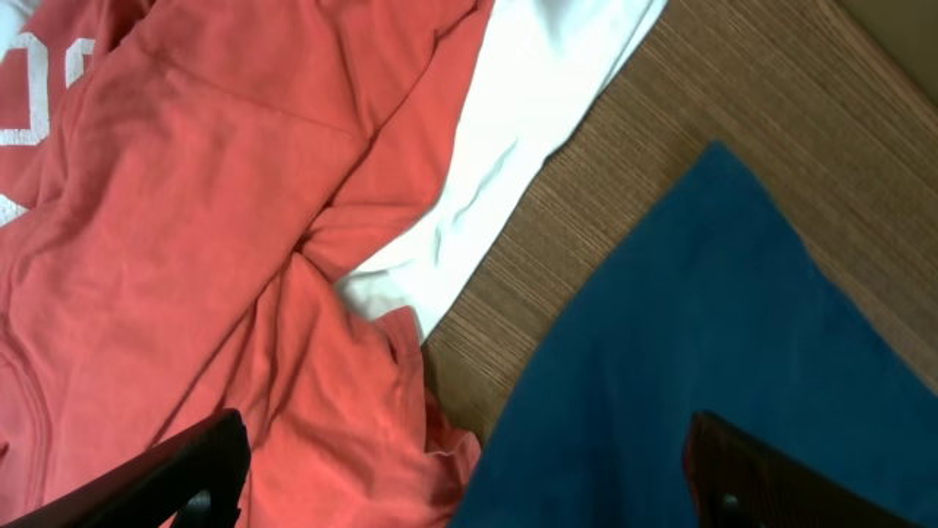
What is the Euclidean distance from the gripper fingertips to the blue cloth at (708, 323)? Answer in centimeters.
21.6cm
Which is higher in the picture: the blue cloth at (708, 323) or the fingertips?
the blue cloth at (708, 323)
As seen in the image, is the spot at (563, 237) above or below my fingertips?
above
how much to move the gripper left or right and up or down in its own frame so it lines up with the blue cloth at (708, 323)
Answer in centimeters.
13.5cm right, 7.3cm down
